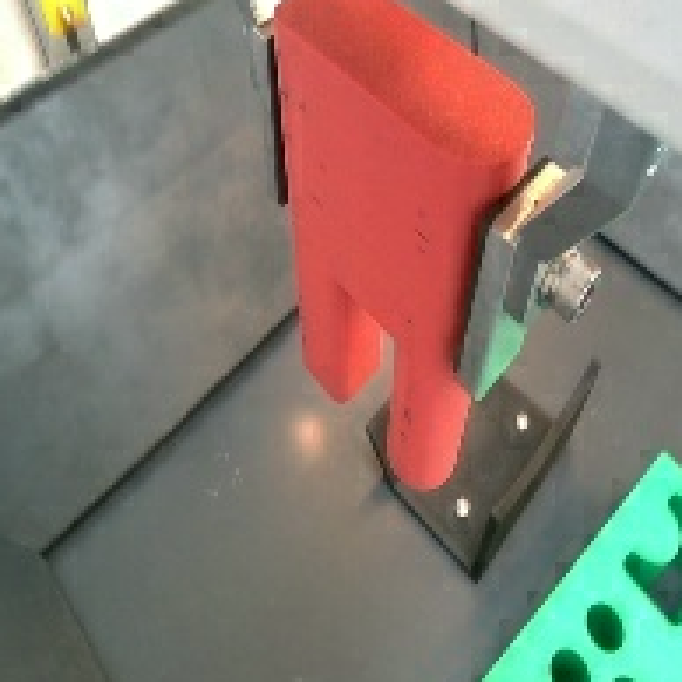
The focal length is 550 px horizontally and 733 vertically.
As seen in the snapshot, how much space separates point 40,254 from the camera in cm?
39.1

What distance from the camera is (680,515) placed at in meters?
0.35

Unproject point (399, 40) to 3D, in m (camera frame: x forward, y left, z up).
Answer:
(0.126, -0.013, 0.051)

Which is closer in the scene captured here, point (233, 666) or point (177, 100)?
point (233, 666)

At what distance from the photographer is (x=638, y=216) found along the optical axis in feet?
1.67

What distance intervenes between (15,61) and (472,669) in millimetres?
506

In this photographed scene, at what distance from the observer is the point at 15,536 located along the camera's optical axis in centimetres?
37.4

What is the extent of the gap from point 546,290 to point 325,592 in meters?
0.30

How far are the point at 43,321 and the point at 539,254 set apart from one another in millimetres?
377

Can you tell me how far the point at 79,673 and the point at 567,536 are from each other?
0.33m

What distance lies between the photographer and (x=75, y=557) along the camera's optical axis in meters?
0.39

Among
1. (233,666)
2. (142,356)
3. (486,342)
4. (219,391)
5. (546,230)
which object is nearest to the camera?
(546,230)

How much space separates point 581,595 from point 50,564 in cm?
35.5

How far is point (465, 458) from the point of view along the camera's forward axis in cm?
41.2

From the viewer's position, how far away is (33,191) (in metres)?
0.39

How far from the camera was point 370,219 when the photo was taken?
136 mm

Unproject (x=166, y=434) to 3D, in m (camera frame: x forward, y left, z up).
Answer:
(0.428, 0.135, -0.055)

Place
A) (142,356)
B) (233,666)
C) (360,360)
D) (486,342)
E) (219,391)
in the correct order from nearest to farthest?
(486,342)
(360,360)
(233,666)
(142,356)
(219,391)

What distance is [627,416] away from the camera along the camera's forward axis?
1.425 ft

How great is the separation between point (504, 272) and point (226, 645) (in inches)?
12.35

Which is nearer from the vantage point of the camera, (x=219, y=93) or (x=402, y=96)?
(x=402, y=96)

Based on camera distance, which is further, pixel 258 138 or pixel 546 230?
pixel 258 138

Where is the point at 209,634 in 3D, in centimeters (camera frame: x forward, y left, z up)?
(36.1, 8.8, -14.7)
